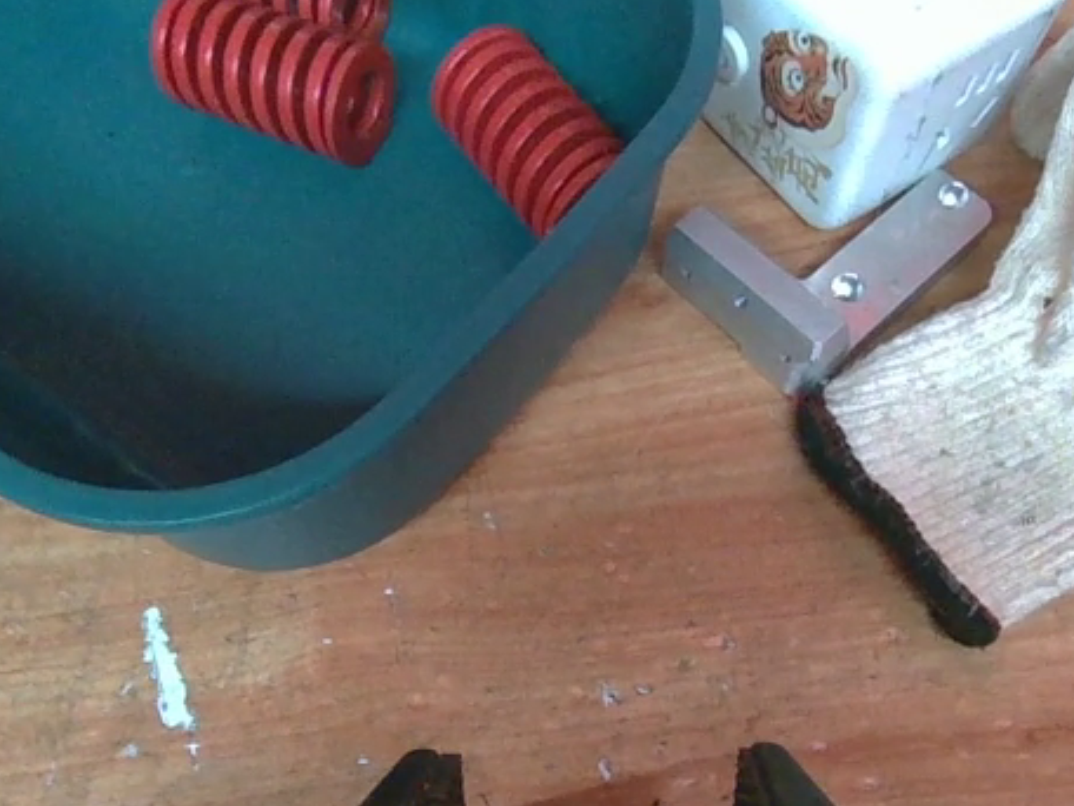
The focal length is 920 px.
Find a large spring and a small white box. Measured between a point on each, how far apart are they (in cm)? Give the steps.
Large spring: pixel (300, 81), depth: about 21.1 cm
Small white box: pixel (879, 38), depth: about 18.1 cm
Difference across the image: about 12.5 cm
Depth difference = 21.1 - 18.1 = 3.0 cm
Distance = sqrt(difference across the image^2 + depth difference^2) = sqrt(12.5^2 + 3.0^2) = 12.9 cm
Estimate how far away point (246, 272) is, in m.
0.221
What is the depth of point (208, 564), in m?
0.196
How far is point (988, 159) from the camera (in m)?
0.238
